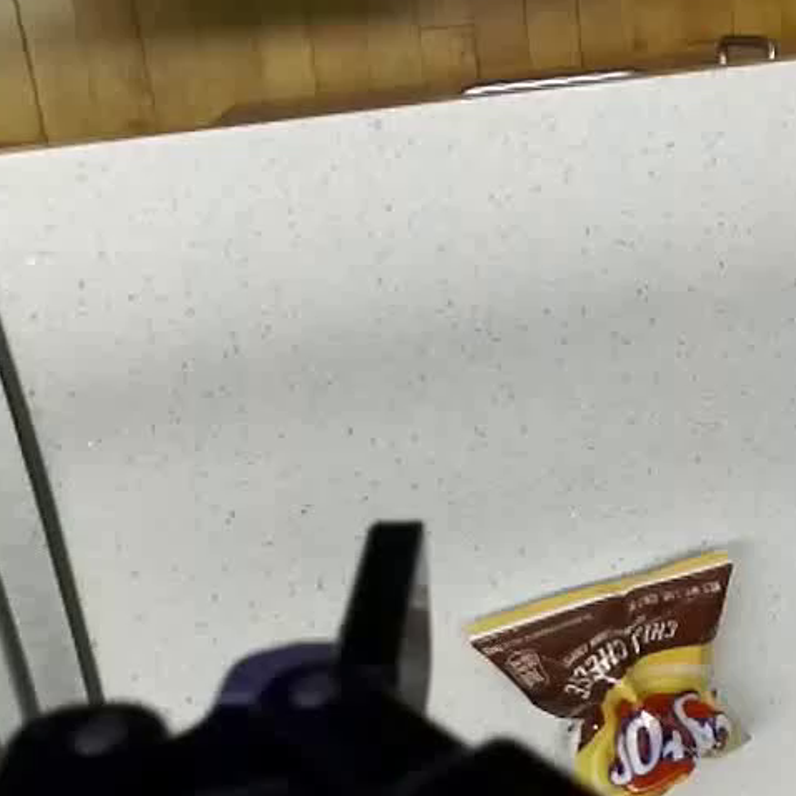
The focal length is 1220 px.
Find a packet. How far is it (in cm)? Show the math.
Position in the image: (600, 648)
Endpoints: (594, 583), (660, 795)
Size in the image = sqrt((660 - 594)^2 + (795 - 583)^2) = 222 px
Real size: about 10.3 cm
Depth = focal length * real size / size in the image = 1220 * 10.3 / 222 = 56.6 cm
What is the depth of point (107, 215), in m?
0.497
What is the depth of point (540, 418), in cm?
55.4
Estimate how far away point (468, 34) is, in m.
1.329
